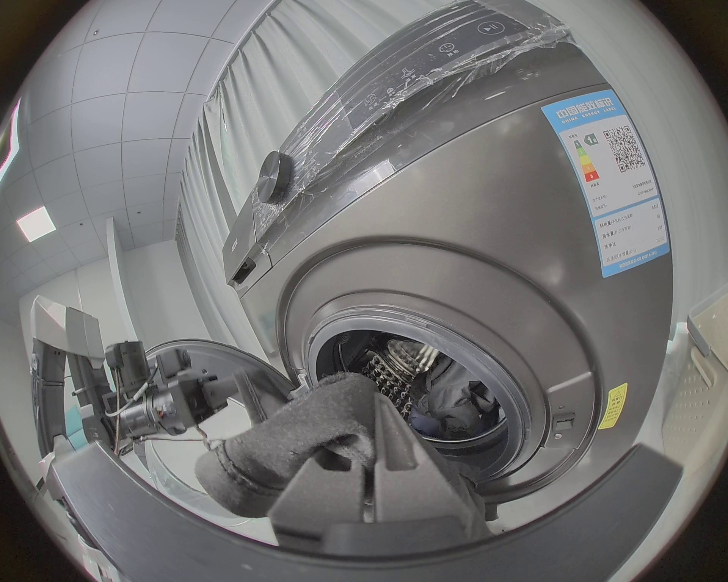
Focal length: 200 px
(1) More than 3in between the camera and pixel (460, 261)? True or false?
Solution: true
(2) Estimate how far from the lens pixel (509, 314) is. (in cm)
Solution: 12.4cm
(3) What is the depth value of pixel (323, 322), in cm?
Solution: 23.9cm
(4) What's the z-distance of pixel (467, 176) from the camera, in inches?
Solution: 4.2in
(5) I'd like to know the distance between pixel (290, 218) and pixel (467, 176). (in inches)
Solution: 6.9in
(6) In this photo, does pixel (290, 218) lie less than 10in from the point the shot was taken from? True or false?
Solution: true
